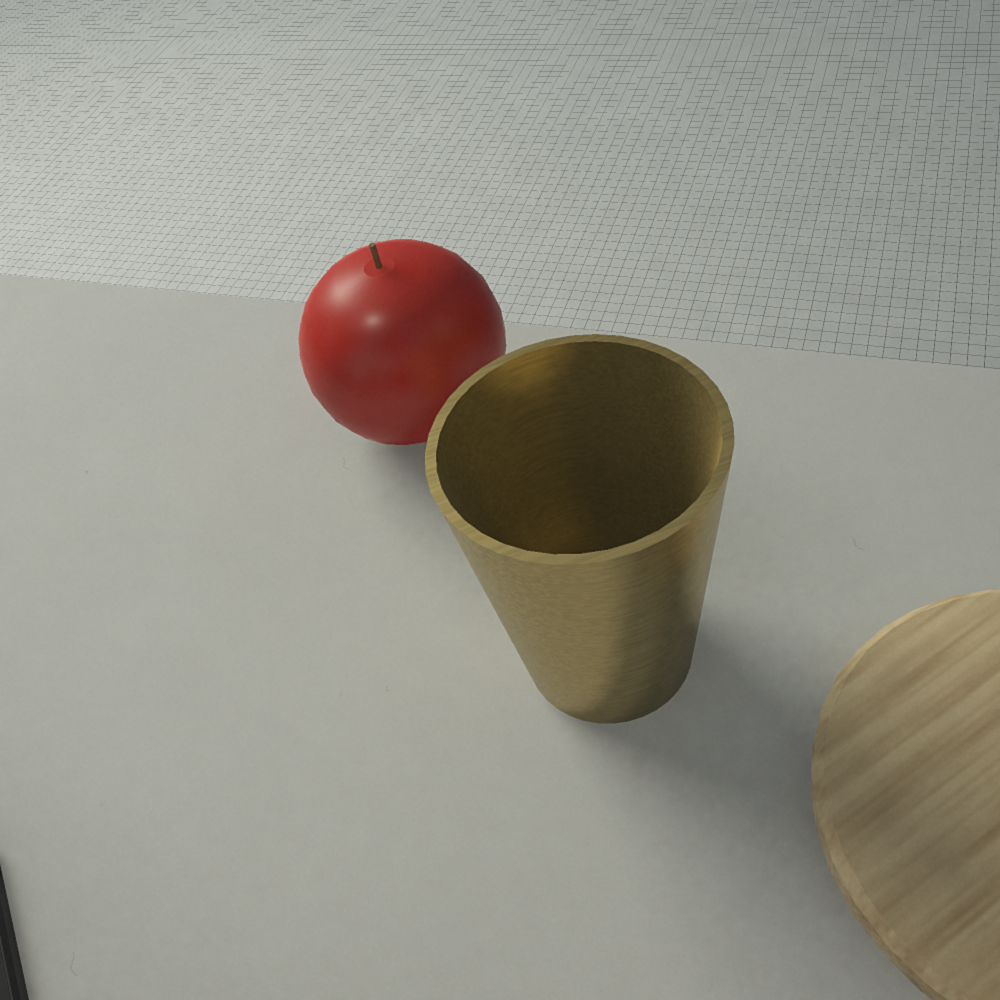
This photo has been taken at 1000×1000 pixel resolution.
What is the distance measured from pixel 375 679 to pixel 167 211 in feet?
6.810

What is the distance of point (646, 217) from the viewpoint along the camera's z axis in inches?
74.11

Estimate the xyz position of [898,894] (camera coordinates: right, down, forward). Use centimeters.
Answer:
(10.6, 10.5, 26.4)

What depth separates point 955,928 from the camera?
0.842ft

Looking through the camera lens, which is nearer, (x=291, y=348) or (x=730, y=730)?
(x=730, y=730)

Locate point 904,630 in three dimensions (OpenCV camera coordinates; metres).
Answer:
(0.127, 0.041, 0.312)

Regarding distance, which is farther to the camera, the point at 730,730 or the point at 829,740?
the point at 730,730

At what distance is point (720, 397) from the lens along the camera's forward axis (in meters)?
0.262

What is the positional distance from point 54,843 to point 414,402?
0.194 metres

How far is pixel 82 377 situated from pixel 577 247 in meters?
1.476

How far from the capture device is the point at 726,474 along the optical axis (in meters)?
0.245

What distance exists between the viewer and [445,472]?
272mm

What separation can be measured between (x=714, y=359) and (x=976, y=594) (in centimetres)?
15.1

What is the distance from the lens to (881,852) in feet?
0.890

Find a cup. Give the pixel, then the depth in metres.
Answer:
(582, 487), 0.324 metres

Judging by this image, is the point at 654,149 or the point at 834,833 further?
the point at 654,149

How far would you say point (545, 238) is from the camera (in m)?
1.893

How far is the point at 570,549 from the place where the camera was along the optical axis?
0.342 meters
